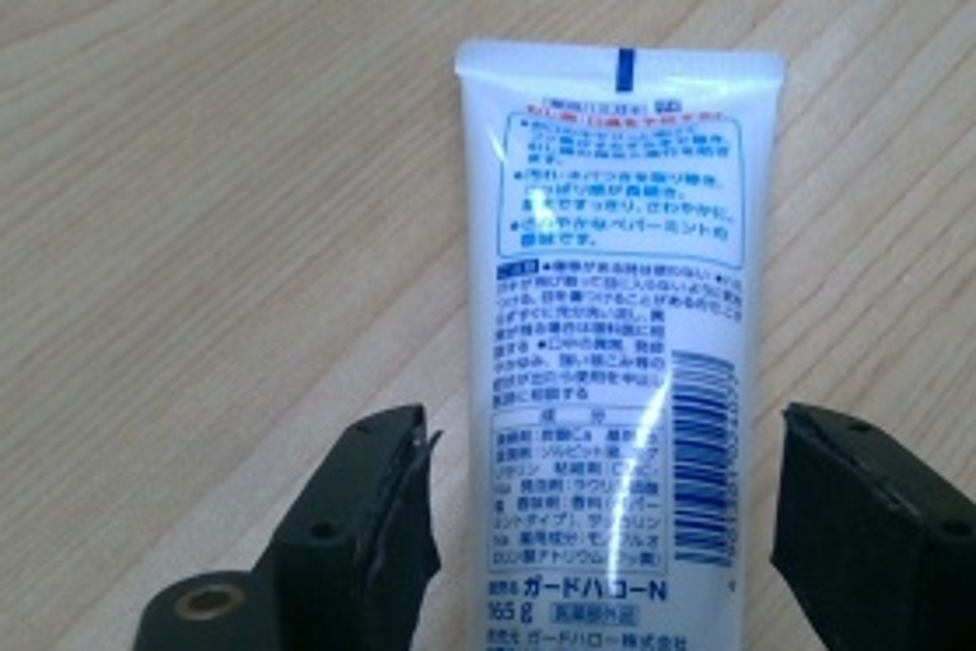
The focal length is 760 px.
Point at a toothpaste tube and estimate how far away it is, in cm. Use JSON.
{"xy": [610, 435], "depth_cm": 11.3}
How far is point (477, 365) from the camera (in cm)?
12.8
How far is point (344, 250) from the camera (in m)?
0.148
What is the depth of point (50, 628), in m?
0.140
